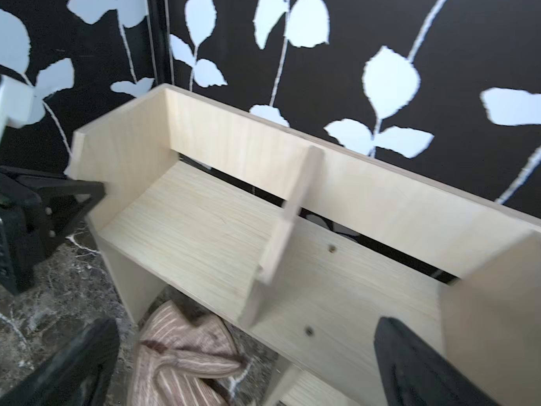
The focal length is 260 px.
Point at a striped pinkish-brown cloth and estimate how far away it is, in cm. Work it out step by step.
Location: (185, 352)
Edges: (137, 351), (240, 371)
Span in the image = √((240 - 137)² + (371 - 351)²) = 105 px
Real span ≈ 17.2 cm
Depth = focal length · real span / span in the image = 260 · 17.2 / 105 = 42.6 cm
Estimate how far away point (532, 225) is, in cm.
21.0
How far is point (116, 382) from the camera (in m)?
0.403
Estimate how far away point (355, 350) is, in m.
0.236
